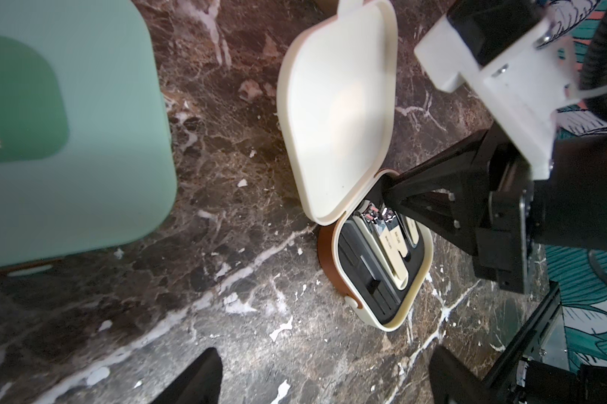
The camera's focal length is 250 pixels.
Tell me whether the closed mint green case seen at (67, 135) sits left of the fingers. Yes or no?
yes
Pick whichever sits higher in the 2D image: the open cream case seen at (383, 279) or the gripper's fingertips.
the open cream case seen at (383, 279)
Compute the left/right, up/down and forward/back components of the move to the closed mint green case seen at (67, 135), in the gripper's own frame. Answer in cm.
9.6 cm to the left, then 7.1 cm up, then 3.4 cm forward
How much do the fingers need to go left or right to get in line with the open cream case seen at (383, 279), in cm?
5.0 cm to the right
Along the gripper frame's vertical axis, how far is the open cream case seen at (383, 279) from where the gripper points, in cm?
4.9 cm down
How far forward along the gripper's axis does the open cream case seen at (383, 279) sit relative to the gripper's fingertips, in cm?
10.2 cm
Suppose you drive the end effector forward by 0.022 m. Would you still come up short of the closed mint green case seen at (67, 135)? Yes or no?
yes
